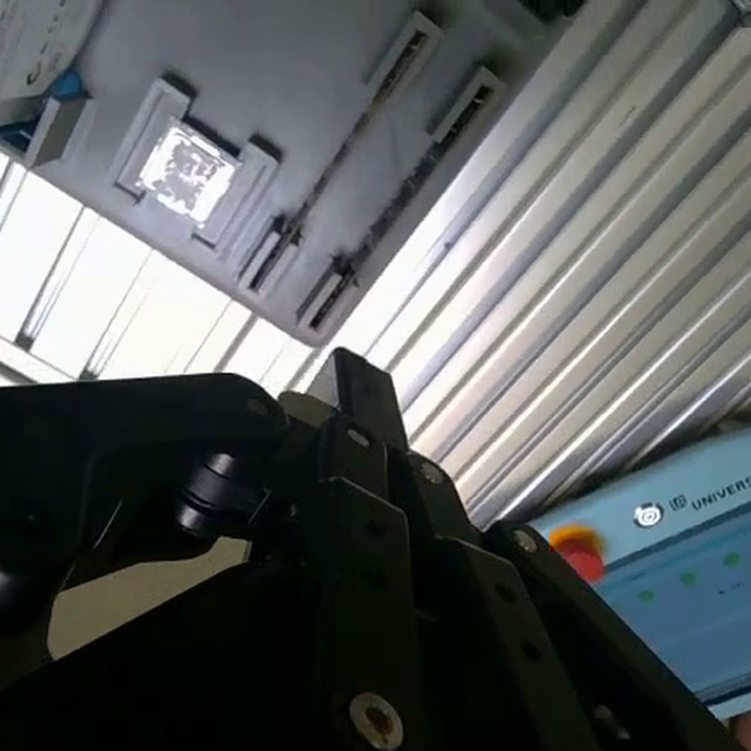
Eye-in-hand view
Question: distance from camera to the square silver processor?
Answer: 31.8 cm

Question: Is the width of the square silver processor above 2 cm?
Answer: yes

